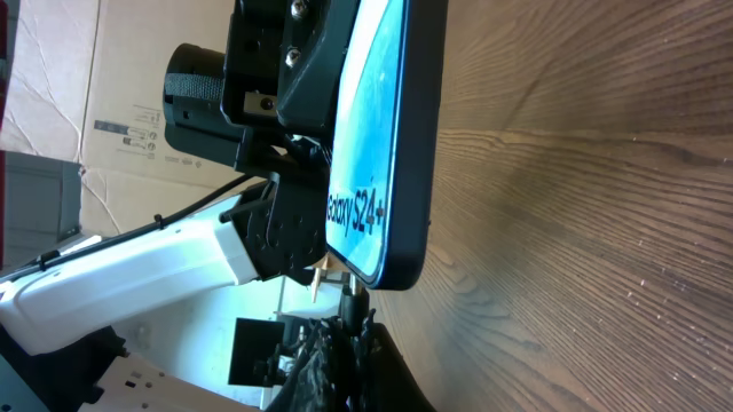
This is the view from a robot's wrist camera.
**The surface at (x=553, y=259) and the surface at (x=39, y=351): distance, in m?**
0.385

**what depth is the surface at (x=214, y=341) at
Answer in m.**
4.251

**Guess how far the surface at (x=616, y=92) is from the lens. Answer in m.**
0.248

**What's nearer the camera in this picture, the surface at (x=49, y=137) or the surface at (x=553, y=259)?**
surface at (x=553, y=259)

